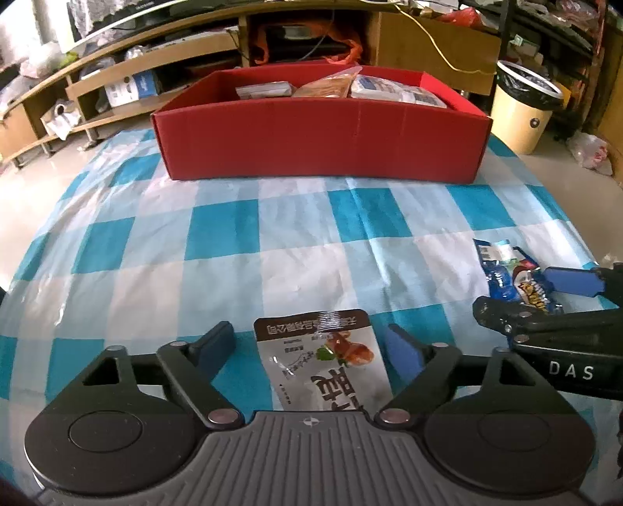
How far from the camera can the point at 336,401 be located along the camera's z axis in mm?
133

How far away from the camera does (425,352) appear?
101 mm

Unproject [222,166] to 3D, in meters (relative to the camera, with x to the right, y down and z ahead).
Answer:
(-0.074, -0.080, 0.226)

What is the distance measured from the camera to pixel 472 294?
172 millimetres

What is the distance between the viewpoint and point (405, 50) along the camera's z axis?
67.2 cm

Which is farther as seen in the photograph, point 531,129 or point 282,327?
point 531,129

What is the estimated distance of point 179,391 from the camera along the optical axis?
0.07 meters

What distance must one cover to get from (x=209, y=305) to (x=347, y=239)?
102 millimetres

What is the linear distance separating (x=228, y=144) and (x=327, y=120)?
0.259ft

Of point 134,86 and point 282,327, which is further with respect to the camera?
point 134,86

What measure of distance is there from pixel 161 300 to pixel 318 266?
105mm

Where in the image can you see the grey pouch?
(327,362)

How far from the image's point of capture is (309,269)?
0.18 metres

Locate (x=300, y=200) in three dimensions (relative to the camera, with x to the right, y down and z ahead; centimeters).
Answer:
(-0.8, -4.8, 22.3)

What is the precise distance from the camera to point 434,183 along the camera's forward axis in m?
0.24

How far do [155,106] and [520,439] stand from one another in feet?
3.52

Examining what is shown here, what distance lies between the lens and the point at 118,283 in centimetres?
17.7
